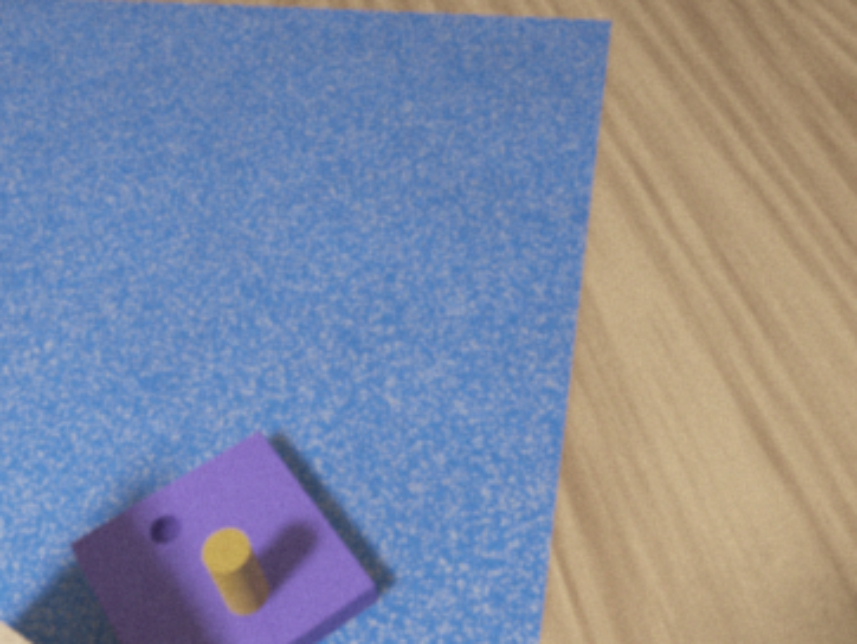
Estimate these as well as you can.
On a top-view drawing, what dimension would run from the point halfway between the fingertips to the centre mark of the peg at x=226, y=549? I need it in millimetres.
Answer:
111
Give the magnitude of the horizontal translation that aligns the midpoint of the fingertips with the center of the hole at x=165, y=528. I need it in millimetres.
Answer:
147
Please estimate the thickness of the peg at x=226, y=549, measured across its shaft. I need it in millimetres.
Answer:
14
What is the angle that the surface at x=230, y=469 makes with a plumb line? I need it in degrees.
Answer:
90
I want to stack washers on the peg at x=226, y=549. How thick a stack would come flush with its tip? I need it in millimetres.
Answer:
30
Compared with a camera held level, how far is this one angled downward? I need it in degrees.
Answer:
49
